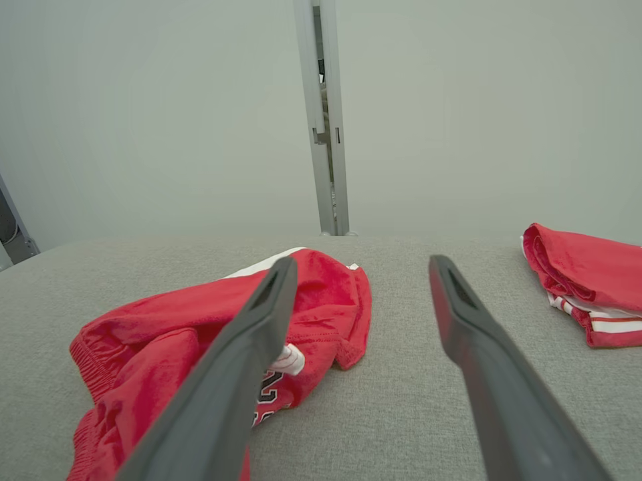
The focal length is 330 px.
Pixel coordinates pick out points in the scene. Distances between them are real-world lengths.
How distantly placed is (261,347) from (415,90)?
737mm

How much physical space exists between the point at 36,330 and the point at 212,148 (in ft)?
1.930

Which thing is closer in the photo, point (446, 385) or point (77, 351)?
point (446, 385)

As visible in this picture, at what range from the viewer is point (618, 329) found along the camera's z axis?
25.9 centimetres

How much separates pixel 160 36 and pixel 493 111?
0.768 m

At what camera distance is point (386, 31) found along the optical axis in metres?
0.659

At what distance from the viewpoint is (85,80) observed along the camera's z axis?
2.826 ft

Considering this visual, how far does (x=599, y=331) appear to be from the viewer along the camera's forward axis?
0.259 metres

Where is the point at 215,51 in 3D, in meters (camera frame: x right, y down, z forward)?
(-0.239, -0.429, 0.758)

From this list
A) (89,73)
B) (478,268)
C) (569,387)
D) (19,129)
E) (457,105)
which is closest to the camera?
(569,387)

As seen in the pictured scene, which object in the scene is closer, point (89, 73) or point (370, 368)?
point (370, 368)

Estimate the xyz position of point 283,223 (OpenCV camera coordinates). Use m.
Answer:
(-0.101, -0.046, 0.910)

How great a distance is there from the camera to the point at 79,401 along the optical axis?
0.285m

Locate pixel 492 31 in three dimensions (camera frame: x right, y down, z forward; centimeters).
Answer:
(33.8, -41.5, 61.2)

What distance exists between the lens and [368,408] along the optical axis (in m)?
0.242

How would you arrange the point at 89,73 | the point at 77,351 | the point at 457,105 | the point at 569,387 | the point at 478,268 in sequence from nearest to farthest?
the point at 569,387
the point at 77,351
the point at 478,268
the point at 457,105
the point at 89,73

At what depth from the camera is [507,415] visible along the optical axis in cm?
5.9

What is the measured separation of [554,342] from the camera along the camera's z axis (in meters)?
0.274

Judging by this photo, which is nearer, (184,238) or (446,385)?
(446,385)

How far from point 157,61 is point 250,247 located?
58.7 cm

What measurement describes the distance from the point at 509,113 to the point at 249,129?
59.4cm

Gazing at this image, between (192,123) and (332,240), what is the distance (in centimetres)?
55.7

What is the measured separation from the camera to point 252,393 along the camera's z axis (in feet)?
0.244
